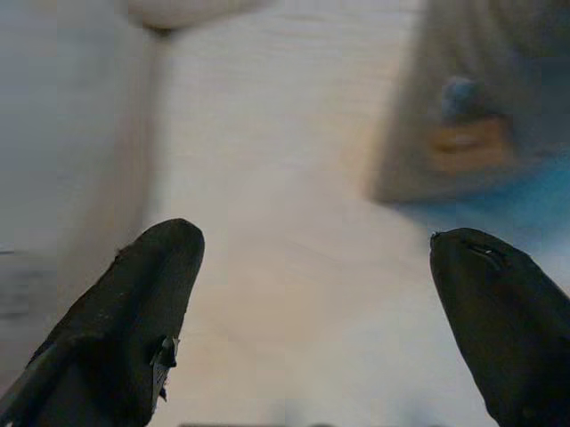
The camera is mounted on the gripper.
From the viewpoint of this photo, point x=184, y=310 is 8.7 centimeters away.
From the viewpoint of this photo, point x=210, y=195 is 40.2 centimeters away.
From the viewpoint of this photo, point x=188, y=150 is 47.0 centimeters away.
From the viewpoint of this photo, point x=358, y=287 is 29.2 centimeters away.
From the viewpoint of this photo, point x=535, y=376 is 6.3 centimeters away.
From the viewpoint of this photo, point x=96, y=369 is 5.8 centimeters away.
